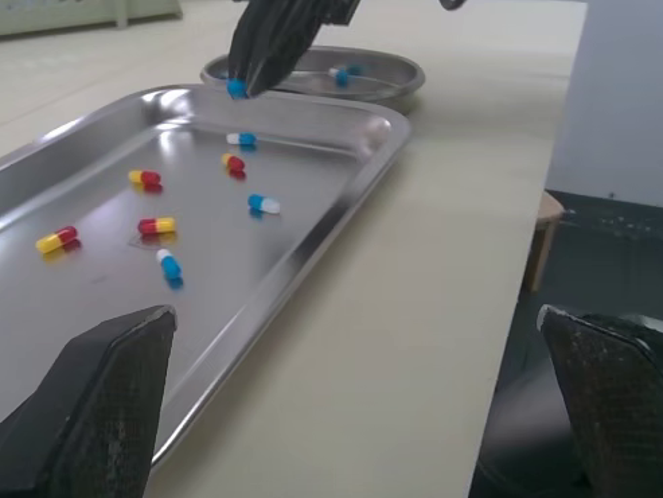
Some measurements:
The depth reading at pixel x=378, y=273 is 238mm.
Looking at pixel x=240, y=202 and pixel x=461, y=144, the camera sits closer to pixel x=240, y=202.
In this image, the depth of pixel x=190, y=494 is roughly 153mm.
